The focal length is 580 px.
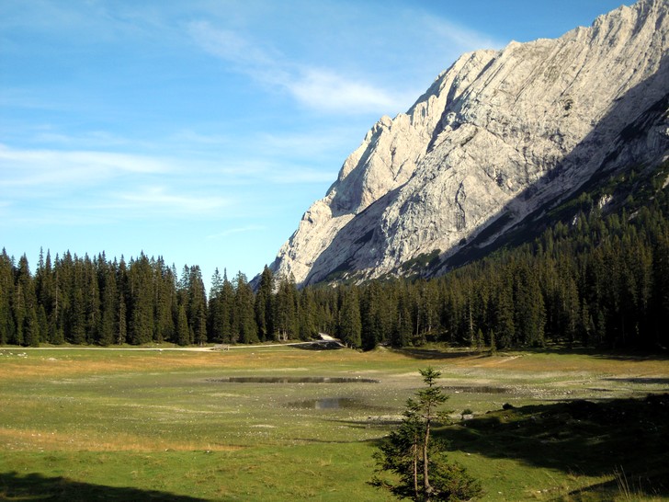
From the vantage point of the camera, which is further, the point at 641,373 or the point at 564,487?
the point at 641,373

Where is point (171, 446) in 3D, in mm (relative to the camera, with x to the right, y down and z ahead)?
(-9600, 11493, 33844)

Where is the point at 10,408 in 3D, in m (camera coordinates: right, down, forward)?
(-24.93, 12.13, 44.25)

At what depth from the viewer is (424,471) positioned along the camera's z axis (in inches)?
690

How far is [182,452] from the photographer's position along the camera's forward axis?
1227 inches

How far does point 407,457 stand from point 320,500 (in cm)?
755

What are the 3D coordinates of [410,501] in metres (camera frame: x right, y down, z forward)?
(3.24, 10.70, 24.58)

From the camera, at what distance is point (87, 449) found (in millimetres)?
30875

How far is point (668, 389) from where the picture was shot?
62031 mm

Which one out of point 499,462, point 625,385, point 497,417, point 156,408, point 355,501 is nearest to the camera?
point 355,501

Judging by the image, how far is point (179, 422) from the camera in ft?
142

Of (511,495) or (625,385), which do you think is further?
(625,385)

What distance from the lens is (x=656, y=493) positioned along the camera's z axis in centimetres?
1883

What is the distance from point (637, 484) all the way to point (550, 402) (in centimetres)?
3326

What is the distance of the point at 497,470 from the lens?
1139 inches

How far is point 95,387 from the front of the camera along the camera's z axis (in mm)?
64312

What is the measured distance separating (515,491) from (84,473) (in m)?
19.2

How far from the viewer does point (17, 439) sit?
31953mm

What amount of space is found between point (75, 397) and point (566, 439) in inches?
1713

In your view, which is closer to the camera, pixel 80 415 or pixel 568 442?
pixel 568 442

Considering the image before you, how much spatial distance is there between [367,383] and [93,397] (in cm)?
3569

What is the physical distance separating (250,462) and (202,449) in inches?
212

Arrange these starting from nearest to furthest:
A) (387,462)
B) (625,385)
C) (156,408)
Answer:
(387,462) < (156,408) < (625,385)
